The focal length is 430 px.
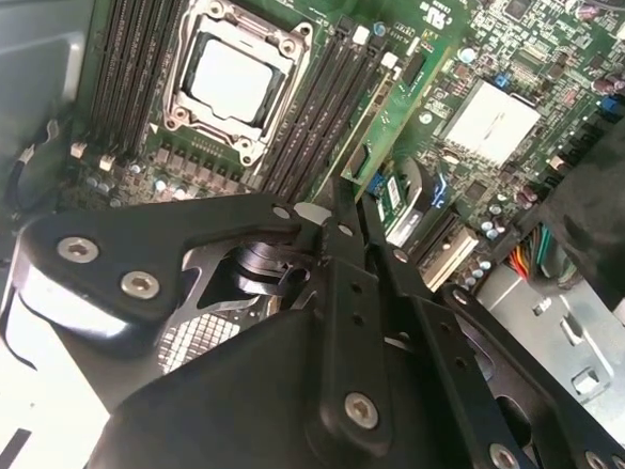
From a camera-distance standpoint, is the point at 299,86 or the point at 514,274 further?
the point at 514,274

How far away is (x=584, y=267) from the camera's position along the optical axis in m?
0.225

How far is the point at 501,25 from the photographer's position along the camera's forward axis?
240mm

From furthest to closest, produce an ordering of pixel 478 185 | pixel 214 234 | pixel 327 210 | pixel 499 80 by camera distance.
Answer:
pixel 478 185 > pixel 499 80 > pixel 327 210 > pixel 214 234

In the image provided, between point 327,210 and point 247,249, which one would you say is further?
point 327,210

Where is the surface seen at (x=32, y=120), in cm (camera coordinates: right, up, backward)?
(-16.9, 6.9, -25.4)

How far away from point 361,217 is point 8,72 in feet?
0.641

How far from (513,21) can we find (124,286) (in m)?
0.259

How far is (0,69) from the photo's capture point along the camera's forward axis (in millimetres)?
205

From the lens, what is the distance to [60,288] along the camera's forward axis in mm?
68

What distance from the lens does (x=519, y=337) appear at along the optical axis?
28.4 centimetres

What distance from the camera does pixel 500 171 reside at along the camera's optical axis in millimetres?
290

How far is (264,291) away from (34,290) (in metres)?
0.056

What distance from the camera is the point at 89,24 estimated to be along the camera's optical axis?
25.5cm

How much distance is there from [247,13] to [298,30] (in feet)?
0.102

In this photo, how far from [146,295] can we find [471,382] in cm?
6.3

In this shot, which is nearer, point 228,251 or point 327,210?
point 228,251

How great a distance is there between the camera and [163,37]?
25.5 cm

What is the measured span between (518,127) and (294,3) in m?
0.156

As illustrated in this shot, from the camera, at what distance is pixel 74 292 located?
0.068 meters

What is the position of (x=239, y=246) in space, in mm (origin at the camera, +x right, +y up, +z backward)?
(-19, -3, -112)

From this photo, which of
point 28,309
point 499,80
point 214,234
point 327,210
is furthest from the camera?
point 499,80

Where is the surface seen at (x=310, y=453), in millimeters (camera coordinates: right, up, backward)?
(0, -33, -64)
